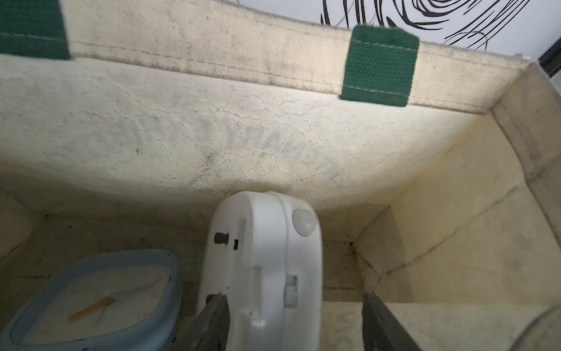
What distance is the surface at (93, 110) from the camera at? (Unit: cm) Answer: 12.6
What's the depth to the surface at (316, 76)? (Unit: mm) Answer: 124
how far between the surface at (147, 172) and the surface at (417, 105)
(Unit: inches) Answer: 6.7
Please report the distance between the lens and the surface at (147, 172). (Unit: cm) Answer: 17.0
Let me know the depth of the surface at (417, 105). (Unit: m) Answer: 0.135
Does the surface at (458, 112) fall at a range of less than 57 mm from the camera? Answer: nope
